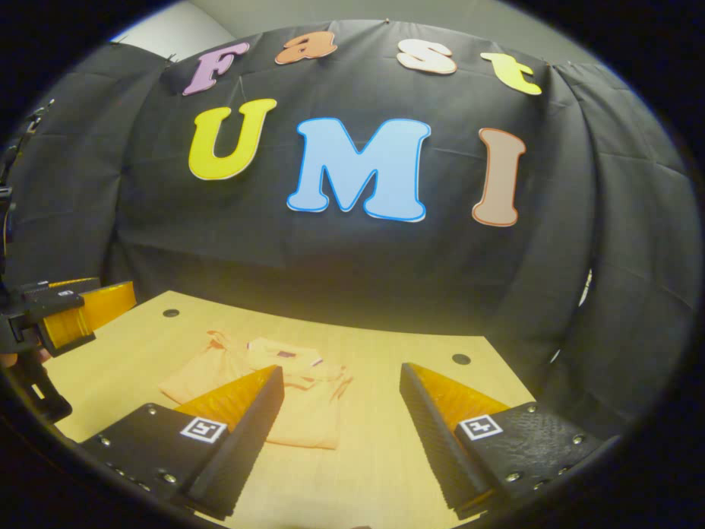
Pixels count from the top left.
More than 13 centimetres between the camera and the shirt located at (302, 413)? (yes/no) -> yes
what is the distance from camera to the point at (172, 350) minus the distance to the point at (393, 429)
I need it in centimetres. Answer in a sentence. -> Seen from the camera, the point at (172, 350) lies further off than the point at (393, 429) by about 10 centimetres.
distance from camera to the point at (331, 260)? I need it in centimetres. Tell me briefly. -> The point at (331, 260) sits 62 centimetres from the camera.
